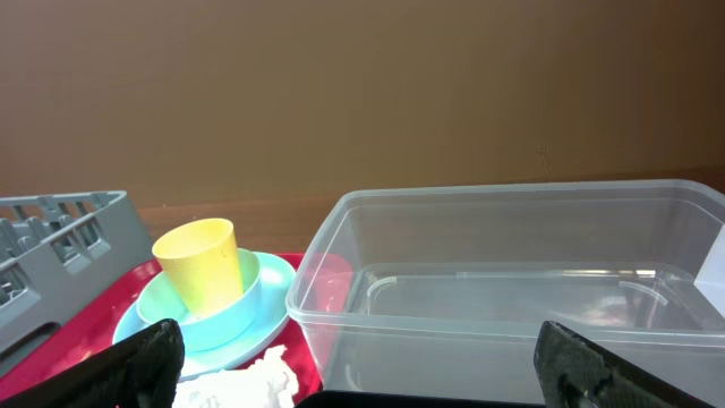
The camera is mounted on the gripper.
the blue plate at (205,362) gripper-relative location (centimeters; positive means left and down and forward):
(13.6, 18.9, 16.1)
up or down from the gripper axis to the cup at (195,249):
down
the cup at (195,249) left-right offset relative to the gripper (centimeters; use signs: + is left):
16.2
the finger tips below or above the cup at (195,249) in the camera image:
below
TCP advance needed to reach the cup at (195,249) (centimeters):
23.4
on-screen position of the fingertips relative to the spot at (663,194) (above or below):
below
